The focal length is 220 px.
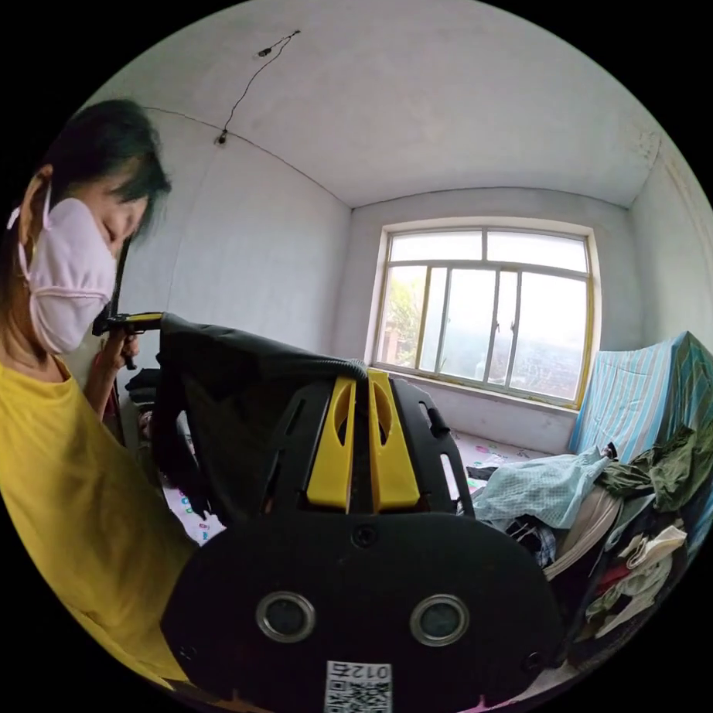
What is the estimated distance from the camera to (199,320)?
4.630ft

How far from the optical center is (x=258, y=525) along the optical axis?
0.139 feet

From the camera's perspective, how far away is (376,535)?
0.138 ft

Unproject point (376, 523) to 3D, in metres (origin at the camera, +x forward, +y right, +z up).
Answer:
(0.045, 0.005, -0.042)

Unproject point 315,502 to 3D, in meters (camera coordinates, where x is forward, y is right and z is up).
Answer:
(0.056, -0.012, -0.044)

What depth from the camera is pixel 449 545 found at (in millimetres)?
38

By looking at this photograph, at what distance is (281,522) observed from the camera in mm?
44

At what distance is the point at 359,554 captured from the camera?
3.8 cm

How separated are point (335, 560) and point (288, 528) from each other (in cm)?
1.4

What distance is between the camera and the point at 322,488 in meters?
0.059

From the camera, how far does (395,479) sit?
0.062 meters

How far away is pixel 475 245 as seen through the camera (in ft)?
6.458

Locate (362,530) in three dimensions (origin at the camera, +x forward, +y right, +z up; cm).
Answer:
(4.4, 0.1, -4.4)
